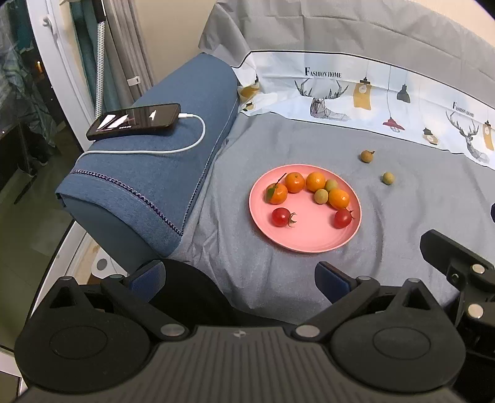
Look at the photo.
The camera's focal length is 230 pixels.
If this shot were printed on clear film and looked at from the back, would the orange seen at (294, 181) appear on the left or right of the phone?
left

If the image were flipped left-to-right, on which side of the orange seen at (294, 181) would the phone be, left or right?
right

